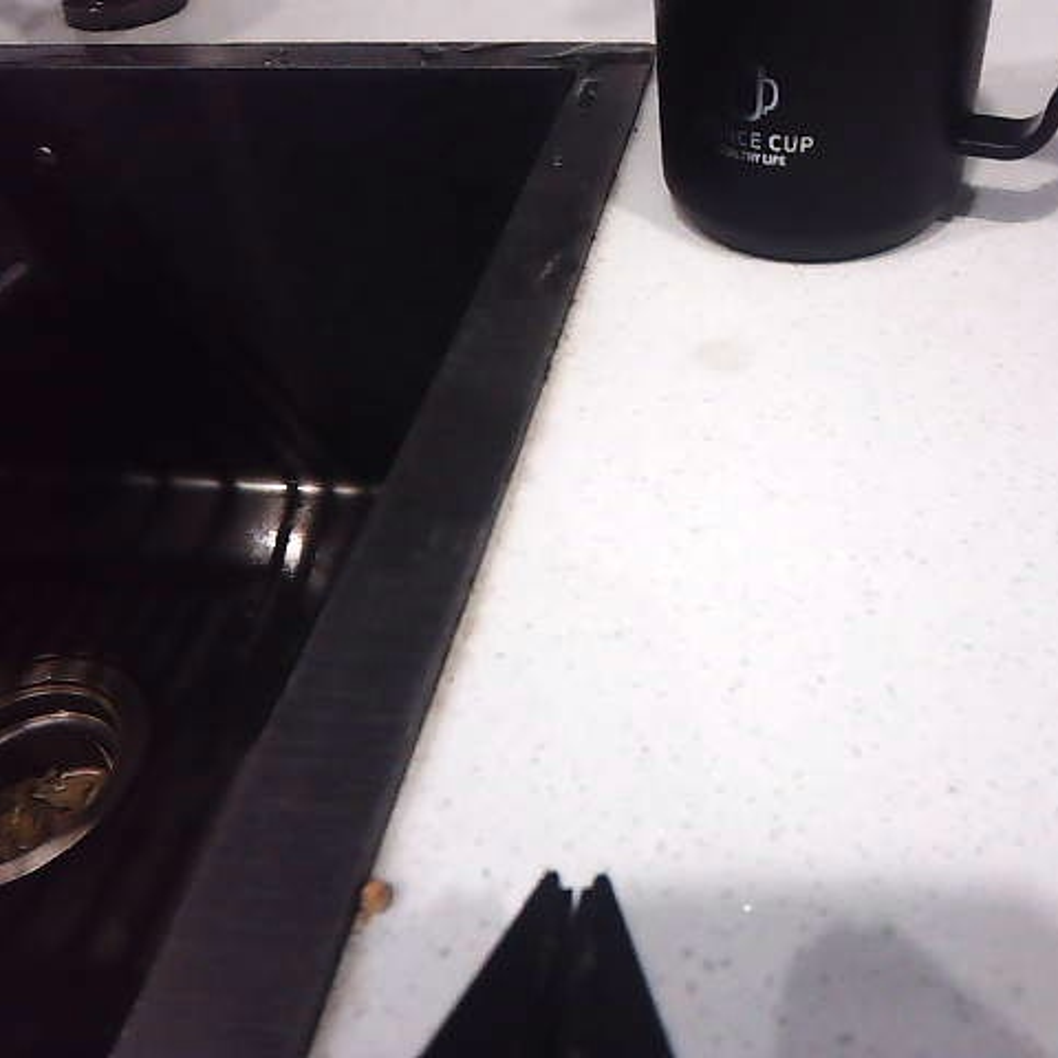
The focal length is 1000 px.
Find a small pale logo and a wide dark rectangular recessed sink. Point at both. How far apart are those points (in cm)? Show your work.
Small pale logo: pixel (765, 144), depth ≈ 24.4 cm
Wide dark rectangular recessed sink: pixel (417, 574), depth ≈ 18.6 cm
Gap across the image ≈ 12.3 cm
Depth gap = 24.4 - 18.6 = 5.8 cm
Total distance = √(gap across the image² + depth gap²) = √(12.3² + 5.8²) = 13.6 cm
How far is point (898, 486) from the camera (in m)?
0.204
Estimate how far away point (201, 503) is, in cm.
50.3
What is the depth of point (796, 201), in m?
0.253
